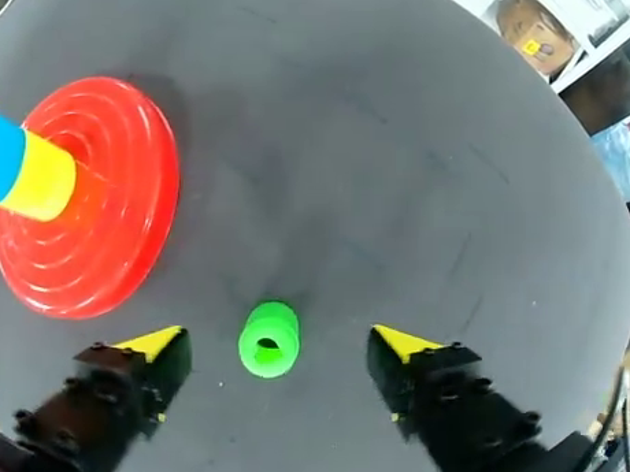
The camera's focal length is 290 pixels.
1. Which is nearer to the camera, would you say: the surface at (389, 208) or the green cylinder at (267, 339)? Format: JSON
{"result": "green cylinder at (267, 339)"}
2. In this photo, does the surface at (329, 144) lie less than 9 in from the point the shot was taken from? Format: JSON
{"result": true}
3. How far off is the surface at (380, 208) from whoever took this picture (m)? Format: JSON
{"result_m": 0.172}
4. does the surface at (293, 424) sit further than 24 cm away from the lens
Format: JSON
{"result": false}
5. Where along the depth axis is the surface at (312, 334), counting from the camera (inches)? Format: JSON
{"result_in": 6.3}
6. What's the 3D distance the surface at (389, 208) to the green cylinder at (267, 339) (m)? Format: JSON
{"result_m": 0.107}
